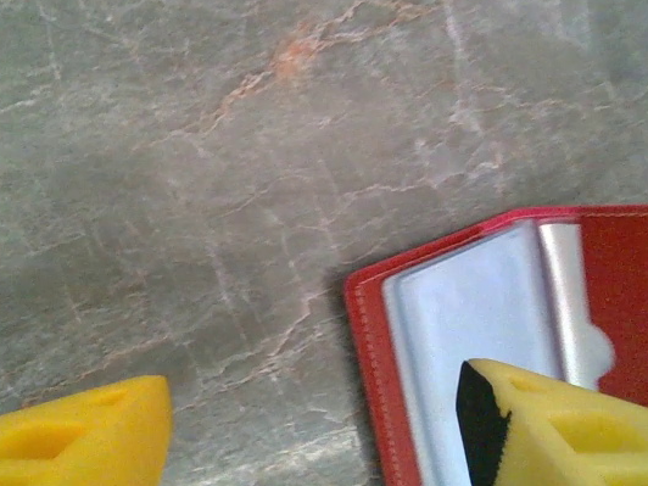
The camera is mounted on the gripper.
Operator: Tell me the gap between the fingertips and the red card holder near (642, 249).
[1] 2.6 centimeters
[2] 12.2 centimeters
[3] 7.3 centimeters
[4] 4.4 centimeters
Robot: [2] 12.2 centimeters
